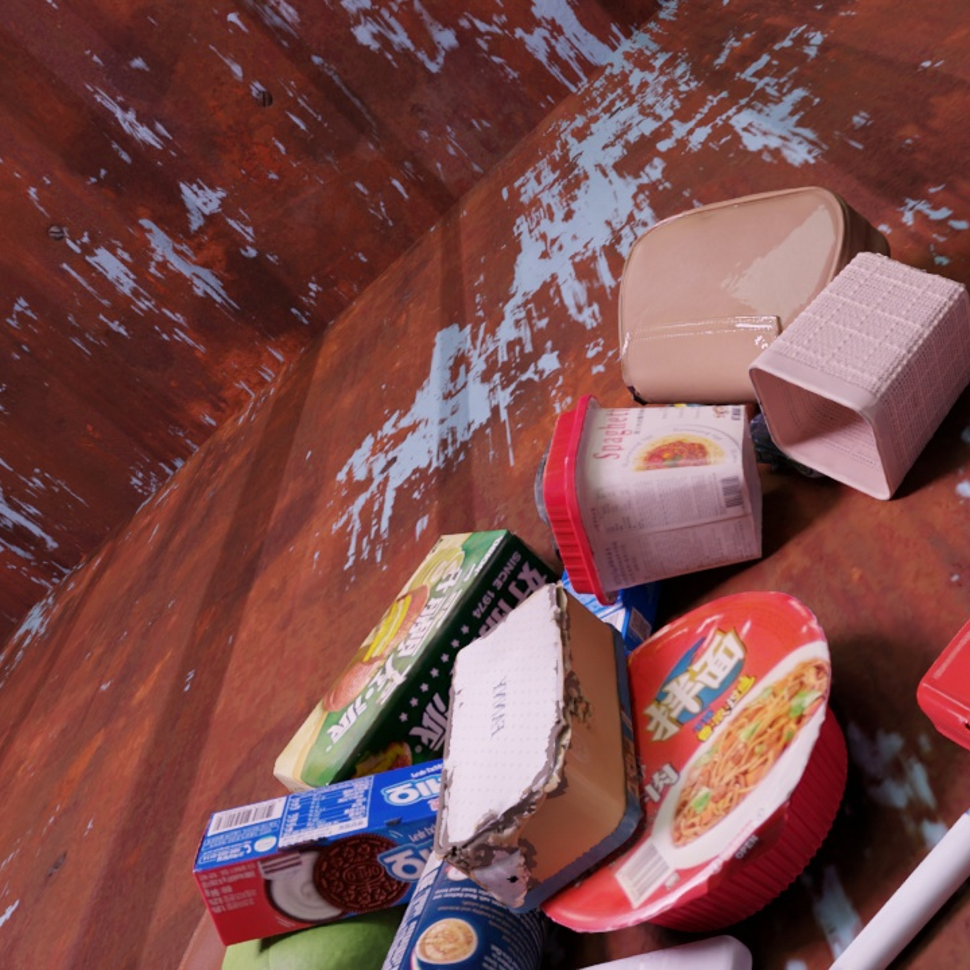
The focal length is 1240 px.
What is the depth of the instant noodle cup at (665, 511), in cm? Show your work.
Edges: (541, 495), (762, 495)
Actual size ≈ 14.3 cm
Size in the image = 762 − 541 = 221 px
Distance = focal length × actual size / size in the image = 1240 × 14.3 / 221 = 80.2 cm
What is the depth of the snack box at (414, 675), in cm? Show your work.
Edges: (504, 529), (312, 788)
Actual size ≈ 24.9 cm
Size in the image = √((504 − 312)² + (788 − 529)²) = 322 px
Distance = focal length × actual size / size in the image = 1240 × 24.9 / 322 = 95.9 cm
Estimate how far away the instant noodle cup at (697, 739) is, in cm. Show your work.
Edges: (783, 593), (667, 927)
Actual size ≈ 17.5 cm
Size in the image = √((783 − 667)² + (927 − 593)²) = 354 px
Distance = focal length × actual size / size in the image = 1240 × 17.5 / 354 = 61.3 cm
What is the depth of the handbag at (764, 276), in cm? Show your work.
Edges: (630, 253), (890, 253)
Actual size ≈ 18.1 cm
Size in the image = 890 − 630 = 260 px
Distance = focal length × actual size / size in the image = 1240 × 18.1 / 260 = 86.3 cm
